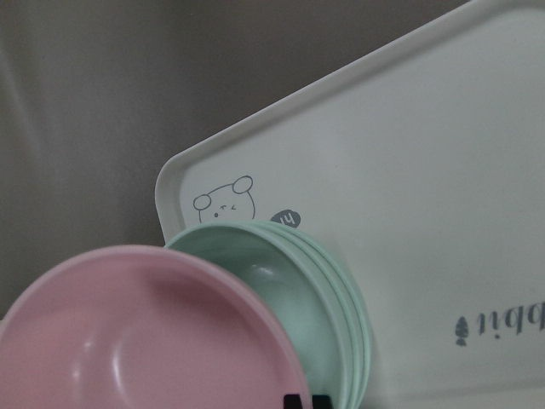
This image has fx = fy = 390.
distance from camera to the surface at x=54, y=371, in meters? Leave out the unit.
0.192
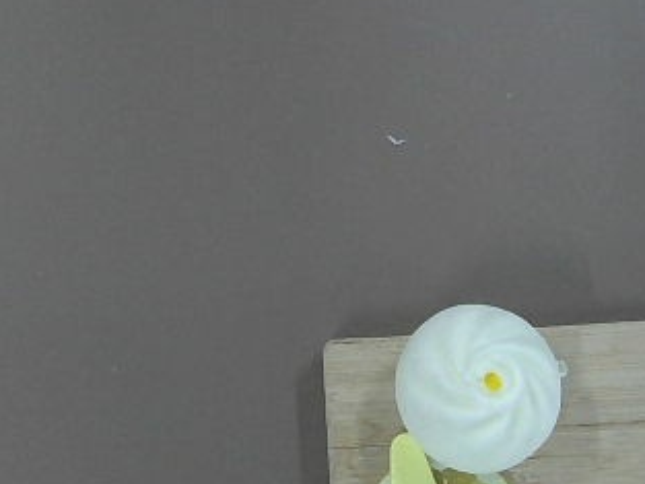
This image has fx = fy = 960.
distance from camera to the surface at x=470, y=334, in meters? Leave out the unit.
0.330
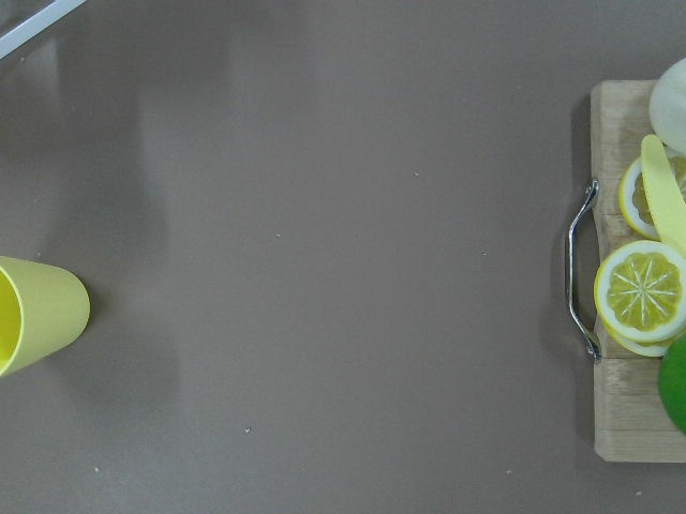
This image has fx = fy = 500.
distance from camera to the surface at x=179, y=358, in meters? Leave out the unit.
0.334
